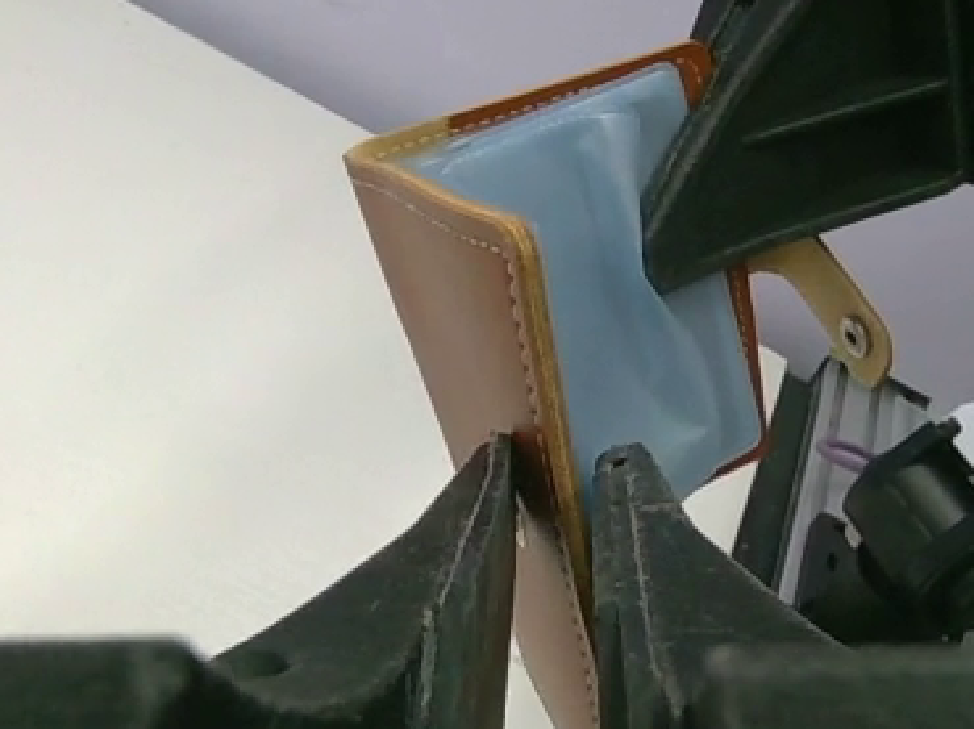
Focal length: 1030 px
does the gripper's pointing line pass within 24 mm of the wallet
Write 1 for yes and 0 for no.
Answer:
0
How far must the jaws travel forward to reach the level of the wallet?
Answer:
Approx. 48 mm.
